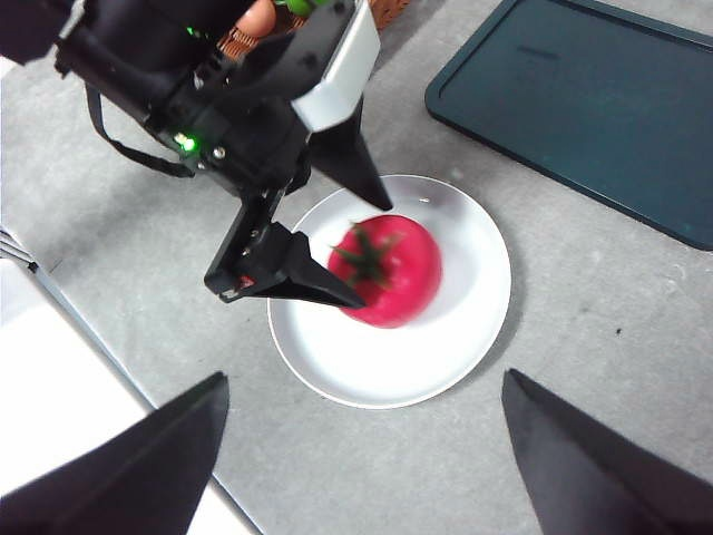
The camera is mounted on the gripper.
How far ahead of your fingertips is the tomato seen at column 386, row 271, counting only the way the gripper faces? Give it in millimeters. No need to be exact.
203 mm more.
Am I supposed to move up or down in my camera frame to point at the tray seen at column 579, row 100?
Up, in the camera frame.
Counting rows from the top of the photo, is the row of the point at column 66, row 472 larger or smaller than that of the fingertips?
The row number is larger for the point at column 66, row 472.
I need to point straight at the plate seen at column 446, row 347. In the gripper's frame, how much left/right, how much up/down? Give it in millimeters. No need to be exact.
Aligning the claw with the plate seen at column 446, row 347 in the tool frame takes 57 mm to the right and 110 mm down.
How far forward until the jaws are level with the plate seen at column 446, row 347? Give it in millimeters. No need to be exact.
206 mm along the approach axis.
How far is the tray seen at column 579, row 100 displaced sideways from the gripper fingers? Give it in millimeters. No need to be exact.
Something like 171 mm to the right.
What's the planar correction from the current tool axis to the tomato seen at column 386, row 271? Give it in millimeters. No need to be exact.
Move 13 mm to the right and 51 mm down.
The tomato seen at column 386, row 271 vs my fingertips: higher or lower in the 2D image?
In the 2D image, the tomato seen at column 386, row 271 appears higher than the fingertips.
